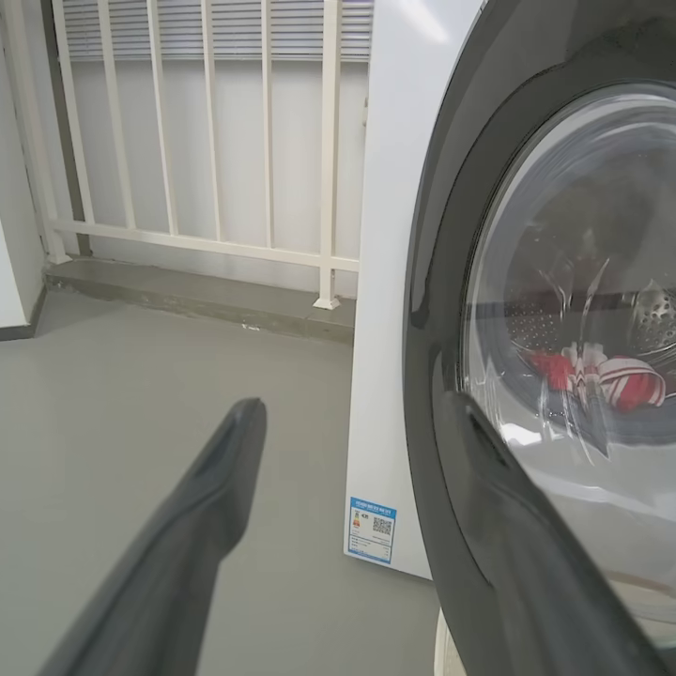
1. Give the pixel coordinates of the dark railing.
Not in view
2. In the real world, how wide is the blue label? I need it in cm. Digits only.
6.4
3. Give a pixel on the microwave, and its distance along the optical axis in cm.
Not found
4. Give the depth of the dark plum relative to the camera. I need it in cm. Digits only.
Can't see any dark plum
